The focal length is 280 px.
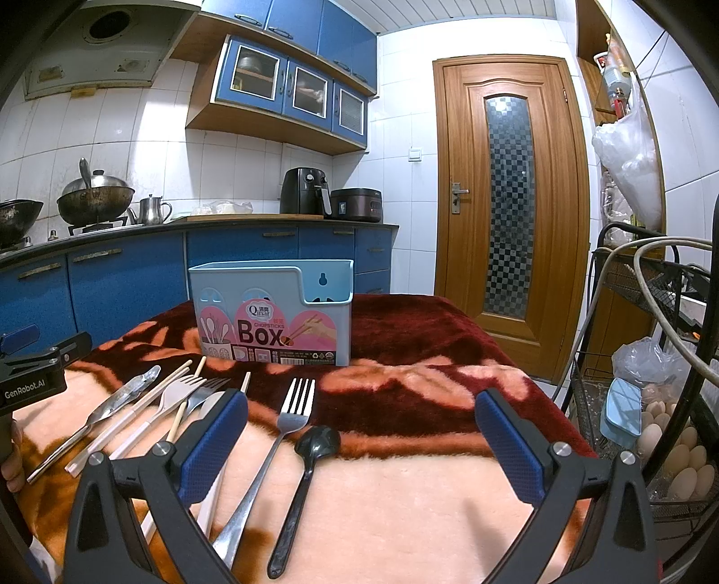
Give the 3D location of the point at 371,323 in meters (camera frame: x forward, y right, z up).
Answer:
(0.422, 0.017, -0.017)

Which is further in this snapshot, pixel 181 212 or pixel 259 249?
pixel 181 212

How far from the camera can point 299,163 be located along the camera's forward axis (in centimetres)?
155.1

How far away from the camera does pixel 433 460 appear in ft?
0.50

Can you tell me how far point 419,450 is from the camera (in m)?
0.16

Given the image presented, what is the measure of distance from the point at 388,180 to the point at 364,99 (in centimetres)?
64.3

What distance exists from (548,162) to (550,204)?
0.23 metres

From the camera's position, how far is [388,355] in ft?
1.12

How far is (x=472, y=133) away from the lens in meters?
1.23

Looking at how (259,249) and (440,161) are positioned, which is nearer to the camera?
(259,249)

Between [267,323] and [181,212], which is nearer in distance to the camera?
[267,323]

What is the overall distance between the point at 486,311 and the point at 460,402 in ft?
4.55

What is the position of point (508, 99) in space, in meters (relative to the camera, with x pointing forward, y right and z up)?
(1.039, 0.837, 1.199)

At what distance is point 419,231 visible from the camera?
5.140ft

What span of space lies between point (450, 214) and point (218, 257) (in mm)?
1219

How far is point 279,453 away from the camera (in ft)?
0.52

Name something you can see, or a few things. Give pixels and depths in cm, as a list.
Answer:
- metal fork (287, 422): 19.0 cm
- wooden door (508, 197): 123.4 cm

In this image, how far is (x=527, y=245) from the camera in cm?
123.9
